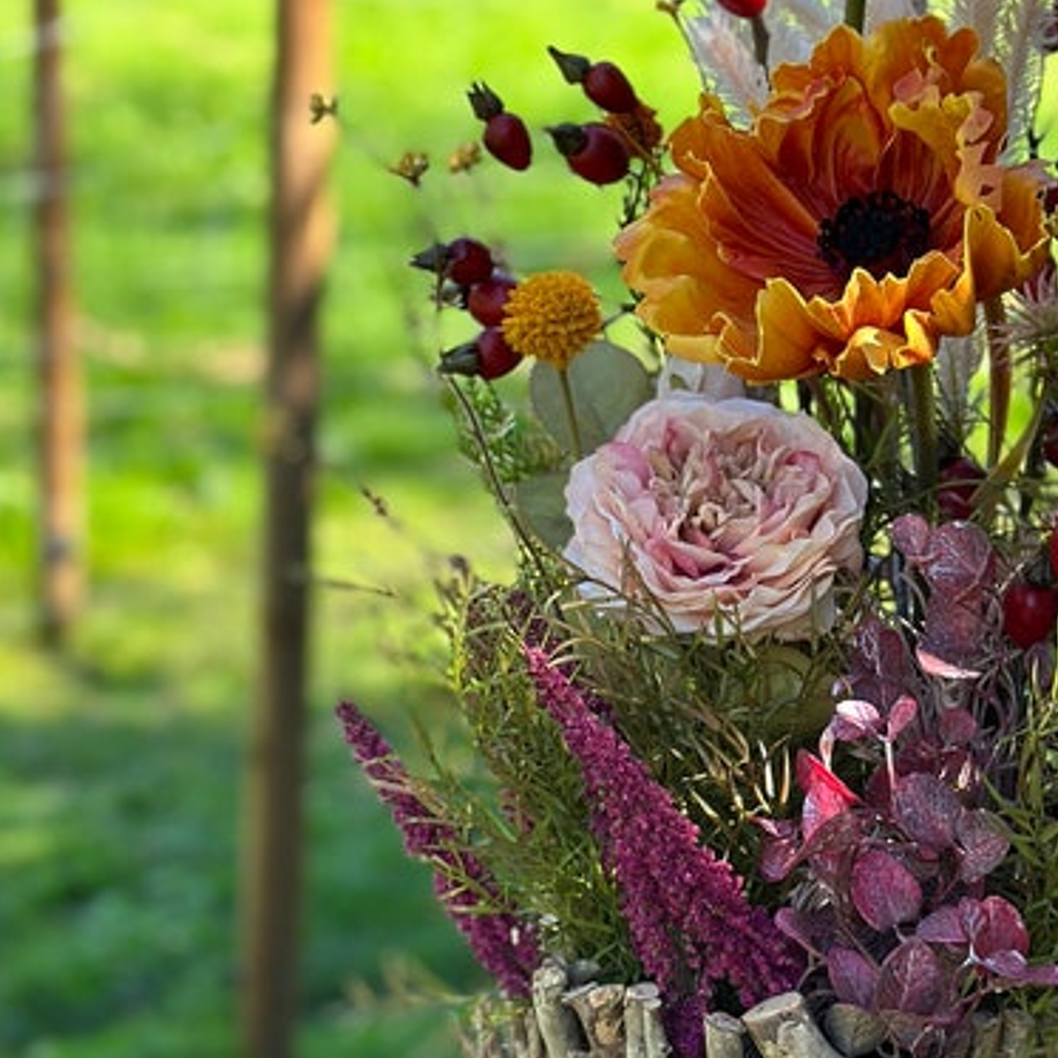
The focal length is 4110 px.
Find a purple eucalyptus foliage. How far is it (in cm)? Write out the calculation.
Location: (911, 809)
Endpoints: (894, 1042), (928, 526)
Size in pixels = √((928 - 894)² + (1042 - 526)²) = 517 px
Actual size ≈ 13.9 cm
Depth = focal length · actual size / size in pixels = 4110 · 13.9 / 517 = 110.5 cm
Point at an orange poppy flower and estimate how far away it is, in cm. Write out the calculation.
Location: (838, 211)
Endpoints: (645, 319), (1002, 120)
Size in pixels = √((1002 - 645)² + (319 - 120)²) = 409 px
Actual size ≈ 10.9 cm
Depth = focal length · actual size / size in pixels = 4110 · 10.9 / 409 = 109.5 cm
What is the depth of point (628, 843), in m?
1.099
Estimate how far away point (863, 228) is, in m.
1.105
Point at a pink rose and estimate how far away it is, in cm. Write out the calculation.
Location: (719, 514)
Endpoints: (565, 494), (858, 534)
Size in pixels = √((858 - 565)² + (534 - 494)²) = 296 px
Actual size ≈ 7.9 cm
Depth = focal length · actual size / size in pixels = 4110 · 7.9 / 296 = 109.7 cm
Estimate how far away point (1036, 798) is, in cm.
110.5
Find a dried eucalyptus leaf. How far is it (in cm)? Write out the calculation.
Location: (591, 395)
Endpoints: (540, 421), (645, 370)
Size in pixels = √((645 - 540)² + (421 - 370)²) = 117 px
Actual size ≈ 3.3 cm
Depth = focal length · actual size / size in pixels = 4110 · 3.3 / 117 = 115.9 cm
